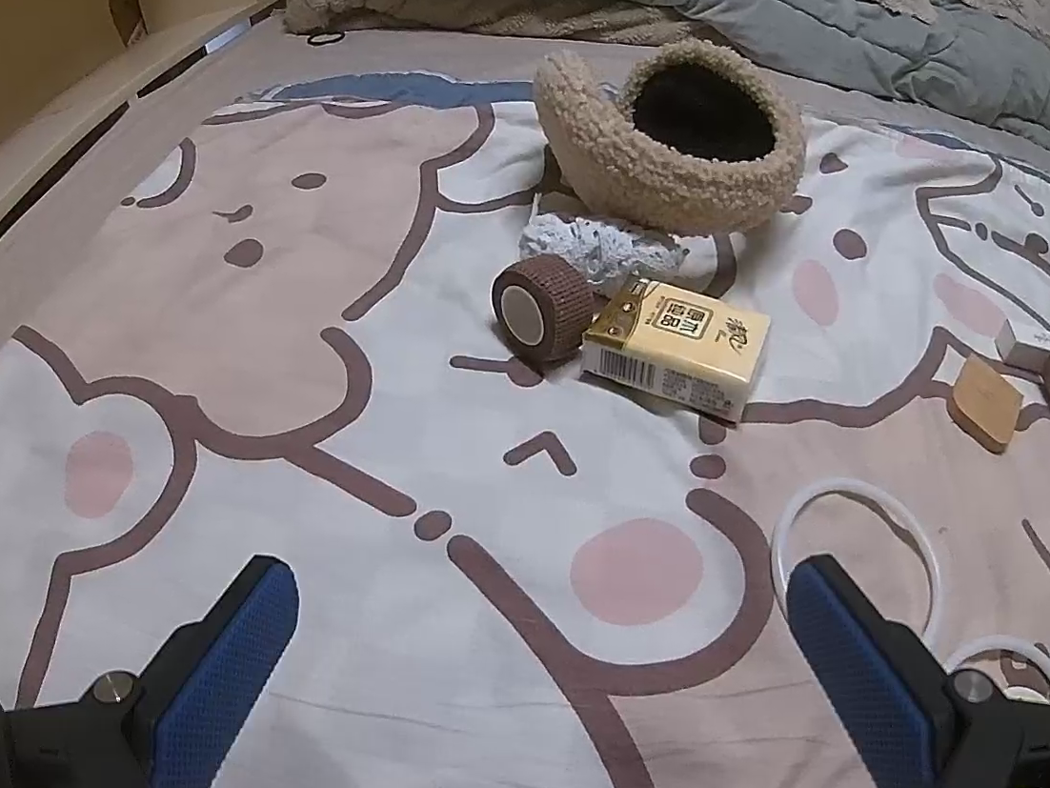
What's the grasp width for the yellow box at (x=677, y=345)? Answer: Roughly 72 mm
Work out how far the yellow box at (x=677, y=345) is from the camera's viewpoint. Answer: Roughly 237 mm
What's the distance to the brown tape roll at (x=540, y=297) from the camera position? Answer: Roughly 248 mm
